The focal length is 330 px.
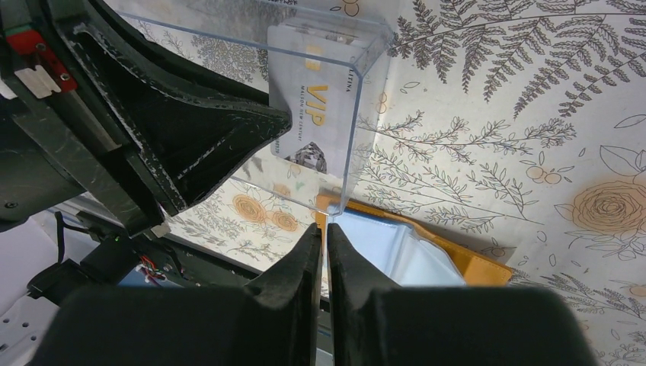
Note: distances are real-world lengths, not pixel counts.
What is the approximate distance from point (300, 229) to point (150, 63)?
0.736 ft

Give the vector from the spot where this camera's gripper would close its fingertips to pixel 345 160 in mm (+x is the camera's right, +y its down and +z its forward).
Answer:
(13, -35, 58)

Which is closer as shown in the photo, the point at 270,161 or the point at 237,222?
the point at 270,161

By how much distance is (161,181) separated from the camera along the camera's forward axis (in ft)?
0.488

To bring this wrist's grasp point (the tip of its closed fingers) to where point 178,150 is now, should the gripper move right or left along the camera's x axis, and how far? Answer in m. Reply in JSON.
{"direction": "left", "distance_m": 0.070}

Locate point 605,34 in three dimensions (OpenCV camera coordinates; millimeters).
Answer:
(124, -68, 145)

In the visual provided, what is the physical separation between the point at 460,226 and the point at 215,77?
197 mm

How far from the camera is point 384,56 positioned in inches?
6.94

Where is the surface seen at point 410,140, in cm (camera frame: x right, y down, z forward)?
(5.5, -3.0, 21.8)

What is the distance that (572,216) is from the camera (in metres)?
0.206

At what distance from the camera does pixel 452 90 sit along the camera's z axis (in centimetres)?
18.6

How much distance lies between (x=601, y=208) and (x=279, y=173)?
0.744ft

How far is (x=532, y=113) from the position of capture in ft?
0.582

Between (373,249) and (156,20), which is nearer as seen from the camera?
(156,20)

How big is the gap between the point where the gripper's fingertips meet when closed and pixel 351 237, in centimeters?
14.3

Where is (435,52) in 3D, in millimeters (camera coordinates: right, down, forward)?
(59, -73, 177)

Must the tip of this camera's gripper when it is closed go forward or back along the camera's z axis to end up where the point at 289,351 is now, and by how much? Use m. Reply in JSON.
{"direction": "back", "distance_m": 0.097}

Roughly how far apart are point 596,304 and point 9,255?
3.099 feet

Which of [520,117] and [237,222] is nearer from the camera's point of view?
[520,117]

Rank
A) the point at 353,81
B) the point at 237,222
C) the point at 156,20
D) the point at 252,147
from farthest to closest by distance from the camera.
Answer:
the point at 237,222 > the point at 156,20 > the point at 252,147 > the point at 353,81

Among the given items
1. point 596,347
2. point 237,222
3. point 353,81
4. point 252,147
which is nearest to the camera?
point 353,81

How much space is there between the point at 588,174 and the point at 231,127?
20.0 cm

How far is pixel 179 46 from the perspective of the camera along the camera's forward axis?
0.793 feet

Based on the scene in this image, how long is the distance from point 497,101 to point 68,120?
0.197 m

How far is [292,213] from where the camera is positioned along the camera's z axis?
1.043 feet

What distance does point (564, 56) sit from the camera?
15.6 cm

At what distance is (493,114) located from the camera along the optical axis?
0.610 ft
